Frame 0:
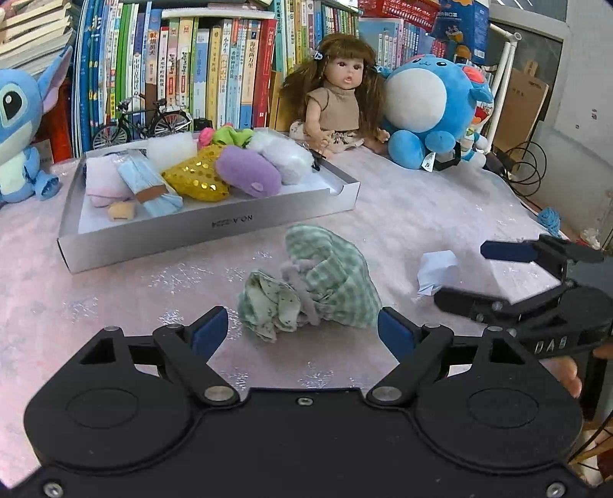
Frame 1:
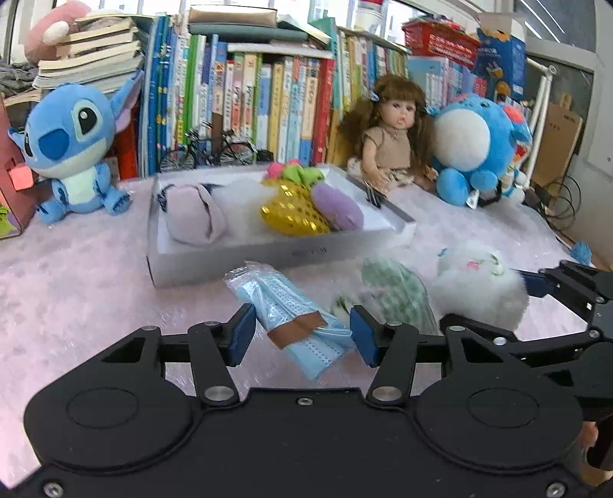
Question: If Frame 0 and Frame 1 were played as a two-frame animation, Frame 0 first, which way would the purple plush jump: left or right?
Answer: right

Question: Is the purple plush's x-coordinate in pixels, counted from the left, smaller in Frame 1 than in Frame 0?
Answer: no

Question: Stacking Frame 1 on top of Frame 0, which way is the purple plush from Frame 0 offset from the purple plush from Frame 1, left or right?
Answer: left

